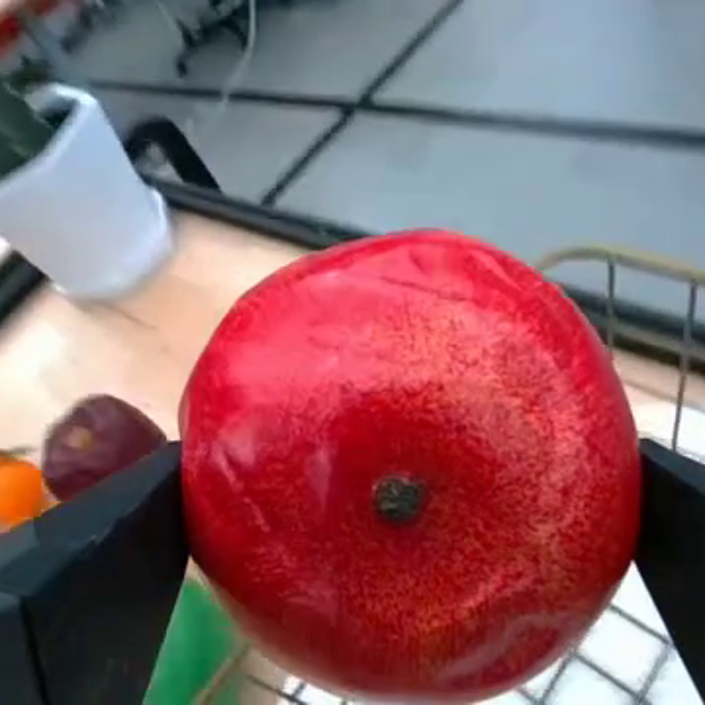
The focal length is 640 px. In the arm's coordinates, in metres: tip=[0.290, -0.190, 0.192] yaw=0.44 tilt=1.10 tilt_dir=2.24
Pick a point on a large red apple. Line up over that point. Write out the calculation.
Large red apple: at (410, 453)
Going straight down, the gripper lands at: (402, 464)
Offset right in the image ≈ 0.009 m
Offset up in the image ≈ -0.013 m
Image right, in the arm's axes = (cos(yaw), sin(yaw)) = (cos(0.44), sin(0.44)) = (0.905, 0.426)
Image up, in the arm's axes = (-sin(yaw), cos(yaw)) = (-0.426, 0.905)
Move = offset right · image right + offset up · image up = 0.009 · (0.905, 0.426) + (-0.013) · (-0.426, 0.905) = (0.014, -0.008) m
Goal = tip + move = (0.290, -0.190) + (0.014, -0.008) = (0.304, -0.198) m
Length of the move = √(0.014² + (-0.008)²) = 0.016 m
Lined up to begin with (within 0.02 m)? 0.016 < 0.02, so yes
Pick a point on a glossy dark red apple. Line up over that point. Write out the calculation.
Glossy dark red apple: at (106, 433)
Going straight down, the gripper lands at: (402, 464)
Offset right in the image ≈ -0.211 m
Offset up in the image ≈ 0.136 m
Image right, in the arm's axes = (cos(yaw), sin(yaw)) = (cos(0.44), sin(0.44)) = (0.905, 0.426)
Image up, in the arm's axes = (-sin(yaw), cos(yaw)) = (-0.426, 0.905)
Move = offset right · image right + offset up · image up = -0.211 · (0.905, 0.426) + 0.136 · (-0.426, 0.905) = (-0.249, 0.033) m
Goal = tip + move = (0.290, -0.190) + (-0.249, 0.033) = (0.041, -0.157) m
Length of the move = √((-0.249)² + 0.033²) = 0.251 m
Lined up to begin with (within 0.02 m)? 0.251 ≥ 0.02, so no
